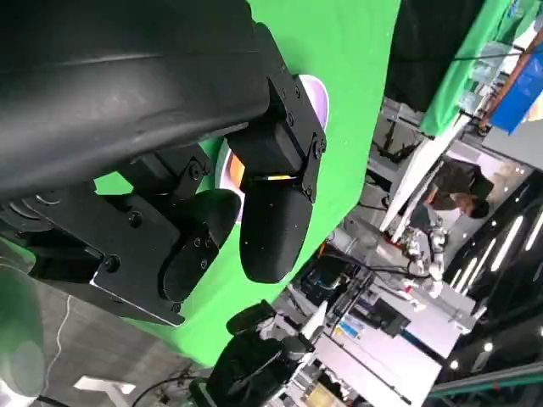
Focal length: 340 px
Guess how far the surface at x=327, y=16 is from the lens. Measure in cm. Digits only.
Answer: 38.7
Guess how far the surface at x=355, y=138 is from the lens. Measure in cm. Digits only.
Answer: 70.2
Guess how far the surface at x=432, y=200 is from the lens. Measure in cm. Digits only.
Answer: 270.9
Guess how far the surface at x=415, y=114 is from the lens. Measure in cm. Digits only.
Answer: 103.2
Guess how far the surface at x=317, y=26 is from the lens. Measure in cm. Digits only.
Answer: 38.2
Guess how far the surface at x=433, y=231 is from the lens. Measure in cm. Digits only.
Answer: 243.0
